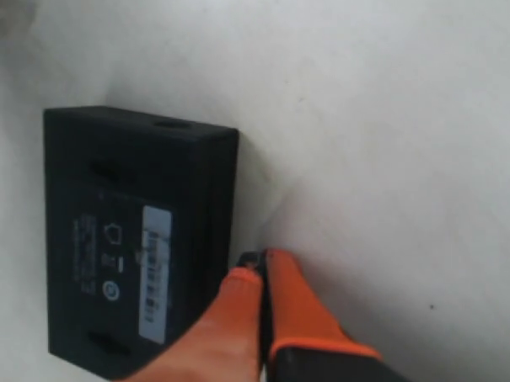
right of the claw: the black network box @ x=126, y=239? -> No
